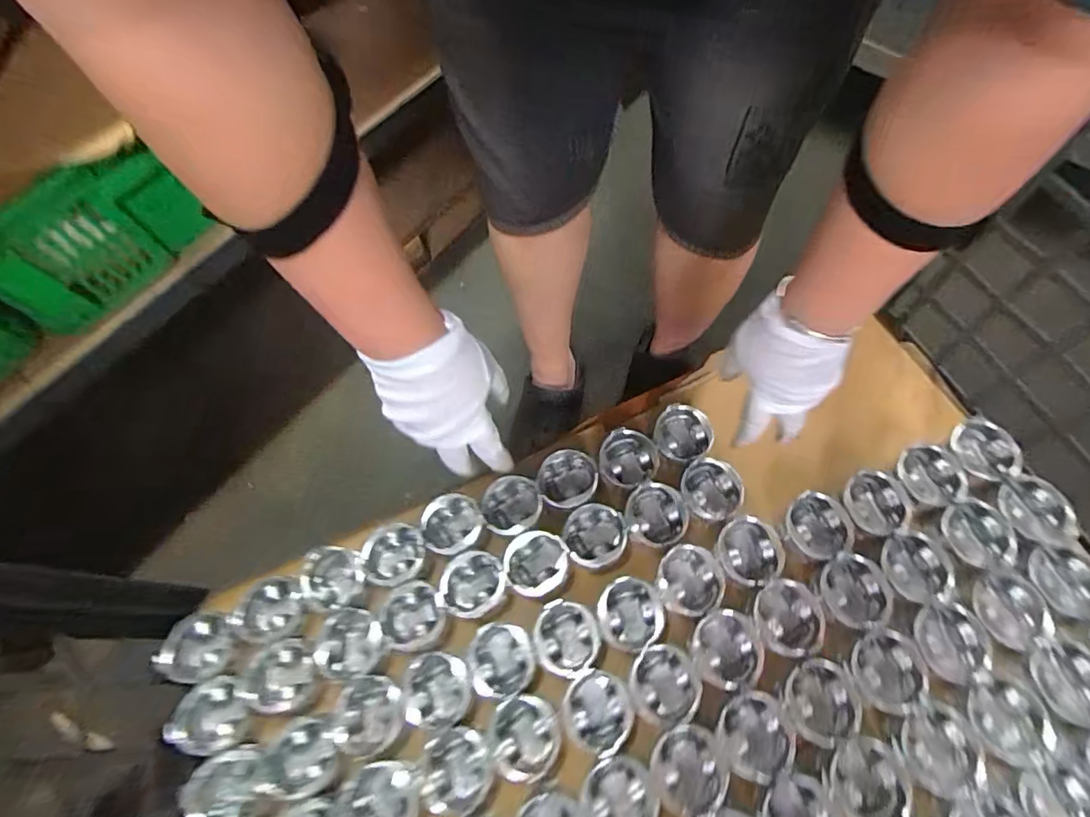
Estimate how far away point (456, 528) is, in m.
0.626
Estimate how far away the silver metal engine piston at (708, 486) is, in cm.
63.7
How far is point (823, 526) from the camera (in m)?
0.573
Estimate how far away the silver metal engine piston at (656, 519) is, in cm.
62.5
